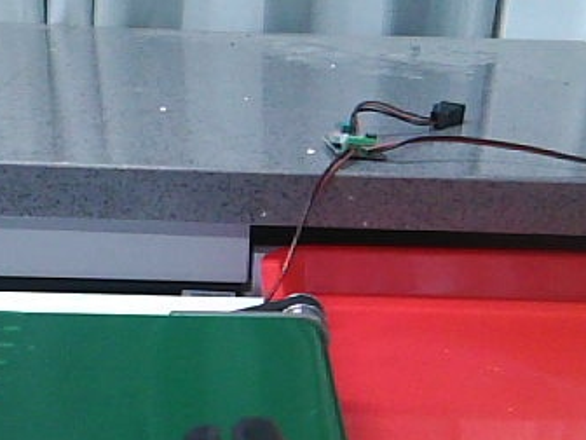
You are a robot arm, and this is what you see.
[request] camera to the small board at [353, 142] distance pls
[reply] 0.593 m
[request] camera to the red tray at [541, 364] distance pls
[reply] 0.536 m
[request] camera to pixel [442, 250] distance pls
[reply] 0.604 m
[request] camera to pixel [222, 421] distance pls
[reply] 0.340 m
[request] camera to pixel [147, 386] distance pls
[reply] 0.361 m
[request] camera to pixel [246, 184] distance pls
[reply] 0.566 m
